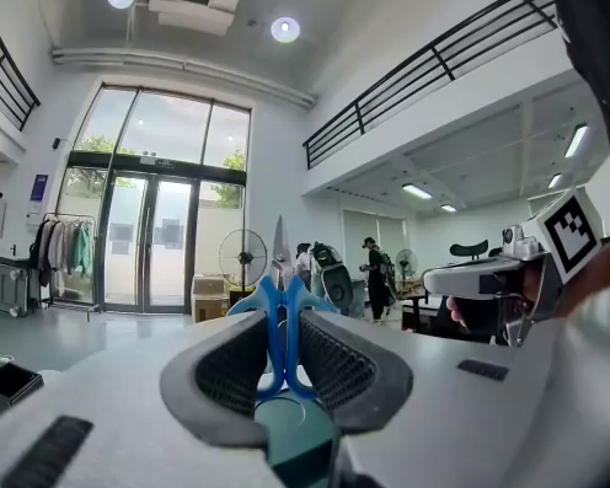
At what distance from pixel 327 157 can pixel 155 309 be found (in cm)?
418.2

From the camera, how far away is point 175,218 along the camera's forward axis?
279.3 cm

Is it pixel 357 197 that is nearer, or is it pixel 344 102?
pixel 344 102

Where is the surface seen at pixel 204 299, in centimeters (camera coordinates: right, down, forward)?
(-137.2, 80.7, 233.9)

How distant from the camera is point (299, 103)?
3948 mm

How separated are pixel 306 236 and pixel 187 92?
429.8cm

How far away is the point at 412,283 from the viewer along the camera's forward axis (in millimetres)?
5657

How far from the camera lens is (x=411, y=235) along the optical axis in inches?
259.21

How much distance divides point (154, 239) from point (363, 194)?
198.32 inches

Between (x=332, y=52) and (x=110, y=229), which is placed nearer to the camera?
(x=110, y=229)

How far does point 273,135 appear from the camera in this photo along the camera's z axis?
3.76m

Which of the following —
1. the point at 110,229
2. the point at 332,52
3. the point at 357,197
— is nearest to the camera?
the point at 110,229

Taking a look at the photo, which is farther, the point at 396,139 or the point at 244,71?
the point at 244,71

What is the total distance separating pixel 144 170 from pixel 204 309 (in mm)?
2640

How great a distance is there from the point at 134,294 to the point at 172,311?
72.2cm

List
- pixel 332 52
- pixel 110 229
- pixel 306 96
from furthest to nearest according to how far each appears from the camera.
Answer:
1. pixel 306 96
2. pixel 332 52
3. pixel 110 229

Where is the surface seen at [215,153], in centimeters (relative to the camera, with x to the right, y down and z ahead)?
(-181.5, -186.7, 324.8)

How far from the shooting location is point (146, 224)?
248.9cm

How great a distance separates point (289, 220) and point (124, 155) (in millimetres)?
3492

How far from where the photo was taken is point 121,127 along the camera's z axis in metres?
2.05

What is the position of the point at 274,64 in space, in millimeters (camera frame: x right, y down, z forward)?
(-624, -4529, 3389)

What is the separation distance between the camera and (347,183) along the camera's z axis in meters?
4.06

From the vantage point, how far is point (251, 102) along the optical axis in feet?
11.43
